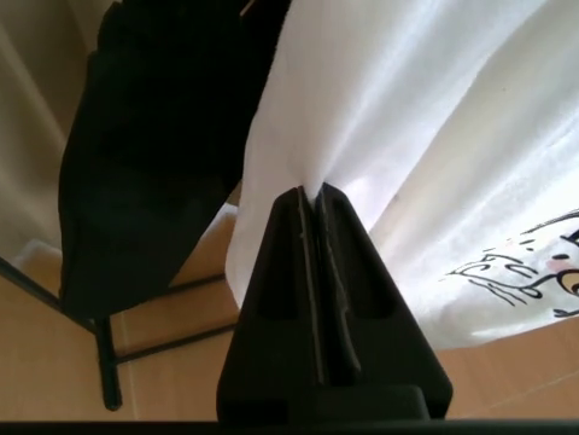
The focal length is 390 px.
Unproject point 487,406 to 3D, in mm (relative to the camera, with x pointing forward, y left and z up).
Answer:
(1169, -592, -564)

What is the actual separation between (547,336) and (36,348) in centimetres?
159.1

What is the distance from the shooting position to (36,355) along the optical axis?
43.25 inches

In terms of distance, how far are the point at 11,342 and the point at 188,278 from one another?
535mm

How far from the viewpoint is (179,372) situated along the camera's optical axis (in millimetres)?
1158

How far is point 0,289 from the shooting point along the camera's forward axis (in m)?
1.18

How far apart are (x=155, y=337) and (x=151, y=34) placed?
3.655ft

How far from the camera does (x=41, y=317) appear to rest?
115.6 centimetres

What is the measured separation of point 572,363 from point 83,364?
150.8 centimetres

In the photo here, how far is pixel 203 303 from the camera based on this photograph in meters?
1.25

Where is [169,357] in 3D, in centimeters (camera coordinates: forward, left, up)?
(117.8, 36.7, -42.5)

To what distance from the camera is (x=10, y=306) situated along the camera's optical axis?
3.807 feet

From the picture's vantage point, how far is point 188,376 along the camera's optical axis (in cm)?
115.4

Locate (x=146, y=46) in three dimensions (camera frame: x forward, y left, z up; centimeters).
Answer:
(24.7, 9.2, 11.0)

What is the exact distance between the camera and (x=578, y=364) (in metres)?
1.26

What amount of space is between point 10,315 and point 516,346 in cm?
158.3

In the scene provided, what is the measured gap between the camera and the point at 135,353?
1.14m

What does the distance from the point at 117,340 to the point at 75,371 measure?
0.451 feet
